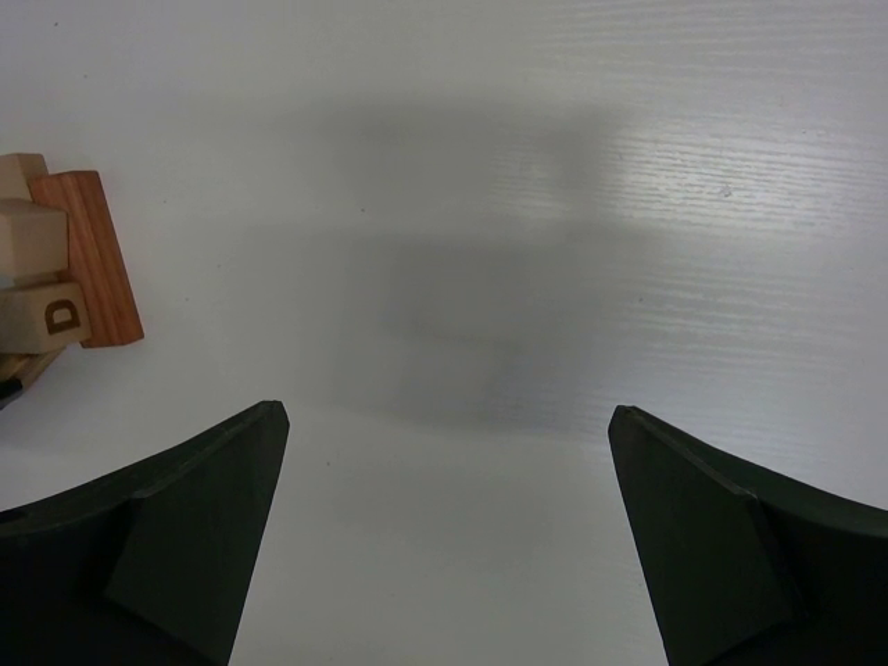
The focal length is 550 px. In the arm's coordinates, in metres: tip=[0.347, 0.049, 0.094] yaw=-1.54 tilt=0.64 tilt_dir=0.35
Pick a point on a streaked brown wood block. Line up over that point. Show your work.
Streaked brown wood block: at (97, 269)
Spot straight below the gripper: (500, 330)
Offset right in the picture ≈ -0.204 m
Offset up in the picture ≈ 0.025 m
Picture right, in the arm's axes = (cos(yaw), sin(yaw)) = (cos(-1.54), sin(-1.54)) = (0.031, -1.000)
Picture up, in the arm's axes = (-sin(yaw), cos(yaw)) = (1.000, 0.031)
Move = offset right × picture right + offset up × picture up = -0.204 × (0.031, -1.000) + 0.025 × (1.000, 0.031) = (0.019, 0.205) m
New position = tip + move = (0.347, 0.049) + (0.019, 0.205) = (0.366, 0.254) m
Length of the move = √(0.019² + 0.205²) = 0.206 m
Lined up already (within 0.02 m)? 0.206 ≥ 0.02, so no
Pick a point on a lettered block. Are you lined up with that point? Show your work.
Lettered block: at (42, 318)
Spot straight below the gripper: (500, 330)
Offset right in the picture ≈ -0.214 m
Offset up in the picture ≈ 0.006 m
Picture right, in the arm's axes = (cos(yaw), sin(yaw)) = (cos(-1.54), sin(-1.54)) = (0.031, -1.000)
Picture up, in the arm's axes = (-sin(yaw), cos(yaw)) = (1.000, 0.031)
Move = offset right × picture right + offset up × picture up = -0.214 × (0.031, -1.000) + 0.006 × (1.000, 0.031) = (-0.001, 0.214) m
New position = tip + move = (0.347, 0.049) + (-0.001, 0.214) = (0.346, 0.263) m
Length of the move = √((-0.001)² + 0.214²) = 0.214 m
Lined up (within 0.02 m)? 0.214 ≥ 0.02, so no
